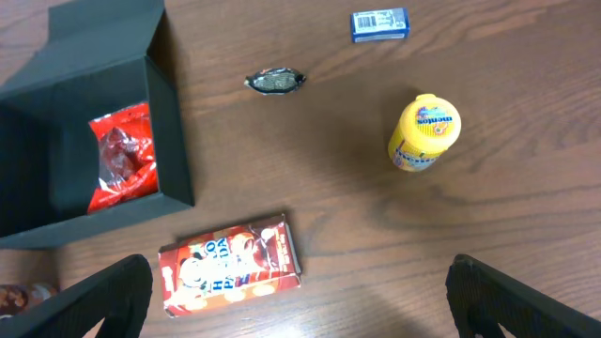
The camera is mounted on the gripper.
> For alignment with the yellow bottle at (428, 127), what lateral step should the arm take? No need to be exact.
From here, 0.12 m to the right.
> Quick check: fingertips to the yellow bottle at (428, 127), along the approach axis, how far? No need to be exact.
It's 0.21 m.
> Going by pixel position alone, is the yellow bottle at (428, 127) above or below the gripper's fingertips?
In the image, the yellow bottle at (428, 127) is above the gripper's fingertips.
